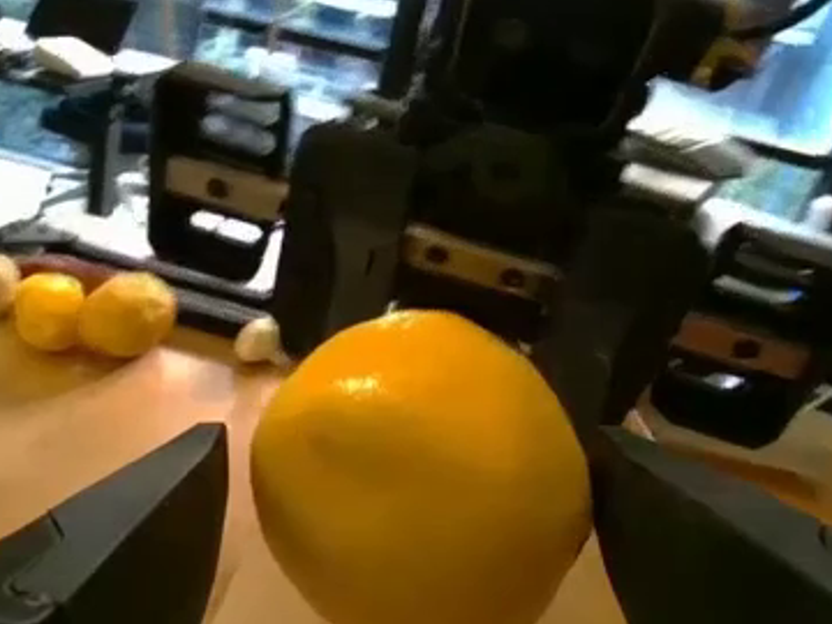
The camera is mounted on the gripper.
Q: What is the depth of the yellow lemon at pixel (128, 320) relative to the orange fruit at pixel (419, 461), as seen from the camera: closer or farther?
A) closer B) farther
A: B
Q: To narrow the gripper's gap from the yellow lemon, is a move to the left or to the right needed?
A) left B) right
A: A
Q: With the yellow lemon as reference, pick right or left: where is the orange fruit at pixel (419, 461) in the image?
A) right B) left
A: A
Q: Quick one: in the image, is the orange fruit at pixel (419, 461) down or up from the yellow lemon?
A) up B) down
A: B
